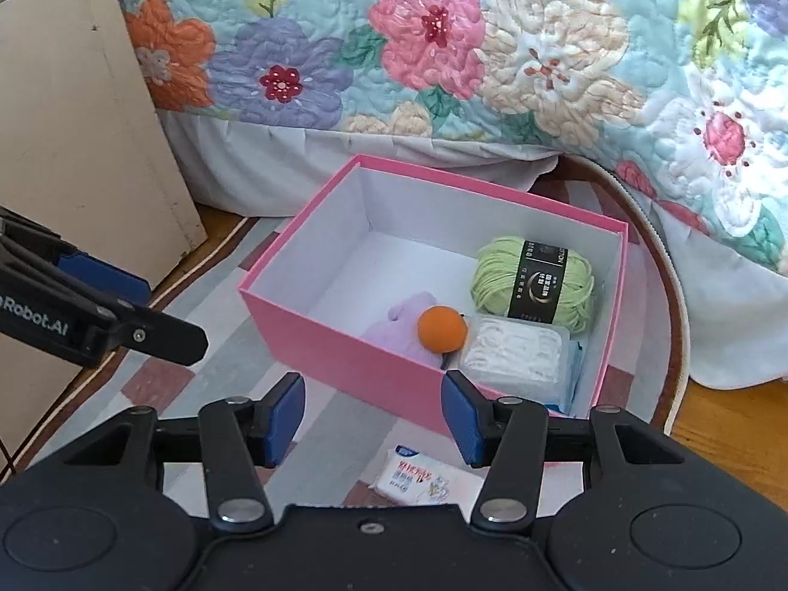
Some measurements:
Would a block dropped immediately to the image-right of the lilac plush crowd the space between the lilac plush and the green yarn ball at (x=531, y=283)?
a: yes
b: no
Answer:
a
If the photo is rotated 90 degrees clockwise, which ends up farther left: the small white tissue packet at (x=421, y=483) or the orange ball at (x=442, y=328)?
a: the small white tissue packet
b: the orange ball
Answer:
a
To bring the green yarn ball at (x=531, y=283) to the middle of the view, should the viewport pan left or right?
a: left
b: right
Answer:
b
